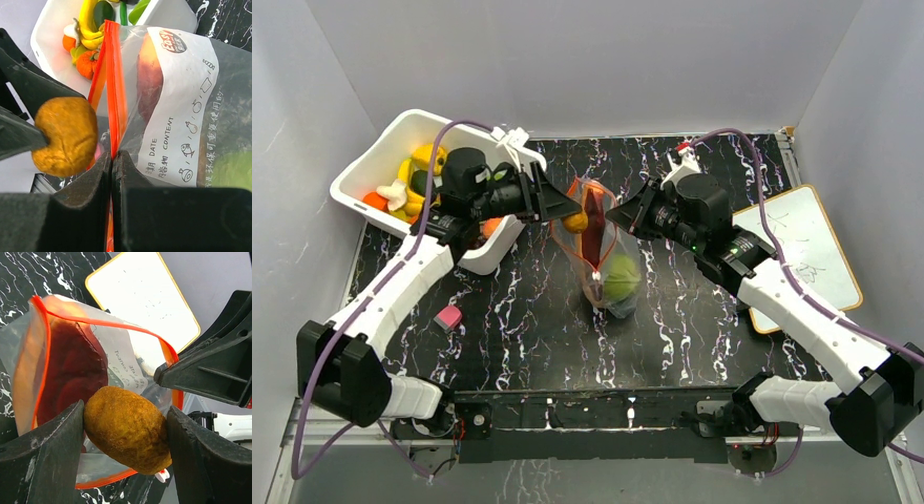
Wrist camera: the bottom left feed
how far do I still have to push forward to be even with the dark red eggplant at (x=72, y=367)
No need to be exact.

Close to 0.04 m.

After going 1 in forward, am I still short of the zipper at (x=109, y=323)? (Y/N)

Y

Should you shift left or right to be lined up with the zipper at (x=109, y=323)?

Going by the photo, left.

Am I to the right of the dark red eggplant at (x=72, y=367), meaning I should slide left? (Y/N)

Y

